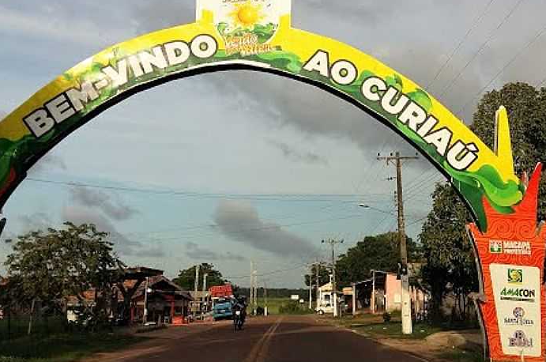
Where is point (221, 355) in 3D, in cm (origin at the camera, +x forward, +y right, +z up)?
(2144, -157, -533)

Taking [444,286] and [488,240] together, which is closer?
[488,240]

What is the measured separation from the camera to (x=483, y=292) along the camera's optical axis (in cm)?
1761

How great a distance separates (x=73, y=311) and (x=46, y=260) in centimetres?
425

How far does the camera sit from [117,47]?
1915cm

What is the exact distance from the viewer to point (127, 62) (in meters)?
19.1

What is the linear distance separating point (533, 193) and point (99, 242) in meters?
20.1

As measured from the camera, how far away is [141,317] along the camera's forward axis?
63000mm

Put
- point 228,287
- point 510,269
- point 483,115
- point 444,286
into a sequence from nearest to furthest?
point 510,269, point 483,115, point 444,286, point 228,287

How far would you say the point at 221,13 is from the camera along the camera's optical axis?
63.9 ft

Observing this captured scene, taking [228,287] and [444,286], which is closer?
[444,286]

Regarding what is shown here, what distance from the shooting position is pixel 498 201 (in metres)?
18.0

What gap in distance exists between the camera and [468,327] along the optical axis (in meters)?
35.7

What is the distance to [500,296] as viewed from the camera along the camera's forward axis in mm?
17506

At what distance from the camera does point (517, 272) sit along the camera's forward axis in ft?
57.7

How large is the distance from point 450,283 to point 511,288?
2183 centimetres

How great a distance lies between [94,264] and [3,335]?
21.9ft

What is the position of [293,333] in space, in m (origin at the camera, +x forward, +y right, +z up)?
(37.53, 1.10, -8.14)

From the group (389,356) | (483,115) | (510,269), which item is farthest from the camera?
(483,115)

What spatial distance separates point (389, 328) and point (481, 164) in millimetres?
26483

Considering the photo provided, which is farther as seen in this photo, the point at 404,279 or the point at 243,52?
the point at 404,279

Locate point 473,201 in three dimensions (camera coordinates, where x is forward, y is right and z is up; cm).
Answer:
(1815, 516, -54)

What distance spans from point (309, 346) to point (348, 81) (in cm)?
1115
